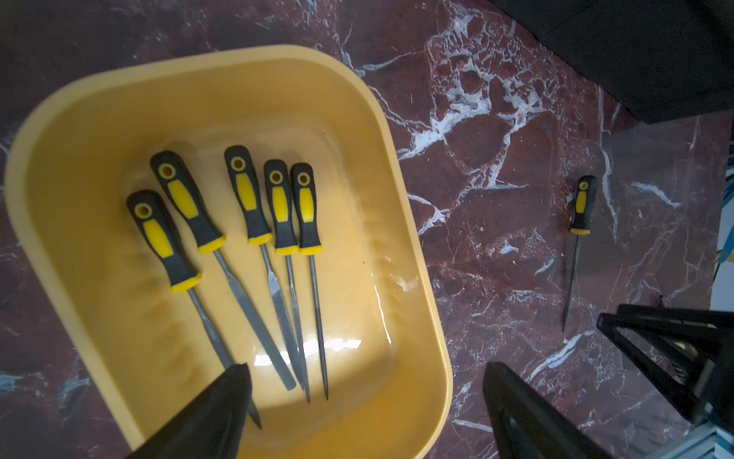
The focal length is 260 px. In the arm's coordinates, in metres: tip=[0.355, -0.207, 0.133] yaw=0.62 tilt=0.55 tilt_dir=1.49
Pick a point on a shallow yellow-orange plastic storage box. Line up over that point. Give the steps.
Shallow yellow-orange plastic storage box: pixel (276, 99)
Going straight down, the gripper lands at: (314, 290)
Offset right in the picture ~ -0.026 m
Offset up in the picture ~ 0.120 m
Picture right, in the arm's axes = (cos(yaw), sin(yaw)) = (cos(0.62), sin(0.62)) = (0.814, 0.581)
Picture up, in the arm's axes = (-sin(yaw), cos(yaw)) = (-0.581, 0.814)
Move = offset right * picture right + offset up * picture up = -0.026 * (0.814, 0.581) + 0.120 * (-0.581, 0.814) = (-0.091, 0.083) m
Target = tip + move = (0.355, -0.207) + (-0.091, 0.083) = (0.264, -0.124) m
Length of the move = sqrt((-0.091)**2 + 0.083**2) = 0.123 m
Already lined up (within 0.02 m)? 0.123 >= 0.02, so no
